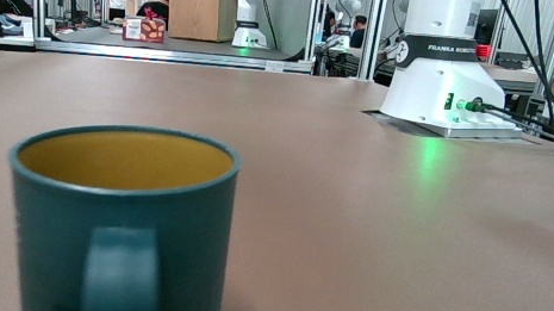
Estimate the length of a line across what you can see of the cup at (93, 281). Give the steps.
True span ≈ 6.8 cm
Endpoints: (20, 281), (223, 281)
Span in the image = 223 − 20 = 203 px
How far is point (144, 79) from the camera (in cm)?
108.6
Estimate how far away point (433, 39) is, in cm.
72.8
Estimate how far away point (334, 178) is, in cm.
47.2
